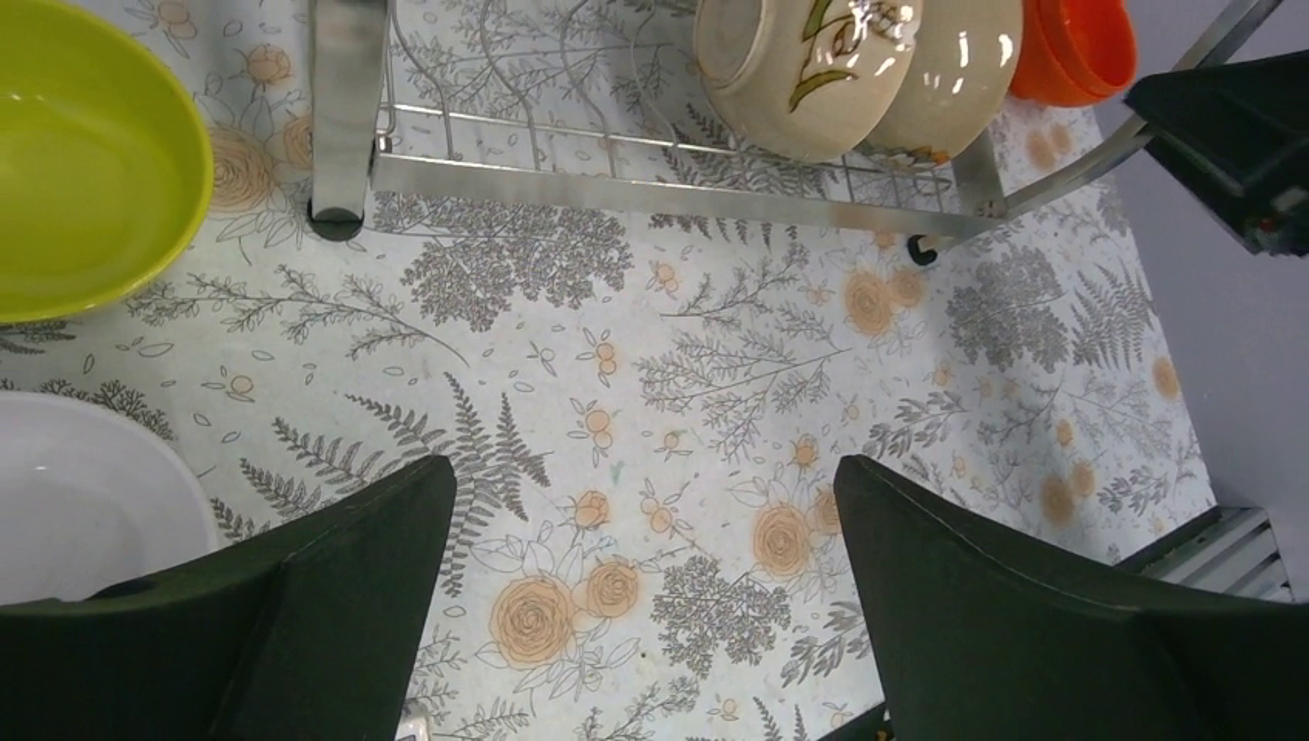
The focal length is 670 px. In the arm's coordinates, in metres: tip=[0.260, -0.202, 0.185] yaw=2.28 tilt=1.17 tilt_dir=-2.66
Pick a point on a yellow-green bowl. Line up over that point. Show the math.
Yellow-green bowl: at (107, 155)
Going straight down, the gripper lands at: (470, 499)
Error right in the picture ≈ -0.149 m
Error up in the picture ≈ 0.125 m
Picture right, in the arm's axes = (cos(yaw), sin(yaw)) = (cos(2.28), sin(2.28)) = (-0.651, 0.759)
Picture up, in the arm's axes = (-sin(yaw), cos(yaw)) = (-0.759, -0.651)
Move = error right × picture right + error up × picture up = -0.149 × (-0.651, 0.759) + 0.125 × (-0.759, -0.651) = (0.002, -0.194) m
Goal = tip + move = (0.260, -0.202) + (0.002, -0.194) = (0.262, -0.396) m
Length of the move = √(0.002² + (-0.194)²) = 0.194 m
Lined up before moving (within 0.02 m)? 0.194 ≥ 0.02, so no
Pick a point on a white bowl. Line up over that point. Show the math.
White bowl: at (107, 521)
Going straight down, the gripper lands at: (470, 499)
Error right in the picture ≈ -0.129 m
Error up in the picture ≈ -0.012 m
Picture right, in the arm's axes = (cos(yaw), sin(yaw)) = (cos(2.28), sin(2.28)) = (-0.651, 0.759)
Picture up, in the arm's axes = (-sin(yaw), cos(yaw)) = (-0.759, -0.651)
Move = error right × picture right + error up × picture up = -0.129 × (-0.651, 0.759) + (-0.012) × (-0.759, -0.651) = (0.093, -0.090) m
Goal = tip + move = (0.260, -0.202) + (0.093, -0.090) = (0.353, -0.292) m
Length of the move = √(0.093² + (-0.090)²) = 0.129 m
Lined up before moving (within 0.02 m)? 0.129 ≥ 0.02, so no
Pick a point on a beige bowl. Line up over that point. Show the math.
Beige bowl: at (801, 60)
Going straight down, the gripper lands at: (470, 499)
Error right in the picture ≈ 0.102 m
Error up in the picture ≈ 0.184 m
Picture right, in the arm's axes = (cos(yaw), sin(yaw)) = (cos(2.28), sin(2.28)) = (-0.651, 0.759)
Picture up, in the arm's axes = (-sin(yaw), cos(yaw)) = (-0.759, -0.651)
Move = error right × picture right + error up × picture up = 0.102 × (-0.651, 0.759) + 0.184 × (-0.759, -0.651) = (-0.206, -0.042) m
Goal = tip + move = (0.260, -0.202) + (-0.206, -0.042) = (0.054, -0.244) m
Length of the move = √((-0.206)² + (-0.042)²) = 0.210 m
Lined up before moving (within 0.02 m)? 0.210 ≥ 0.02, so no
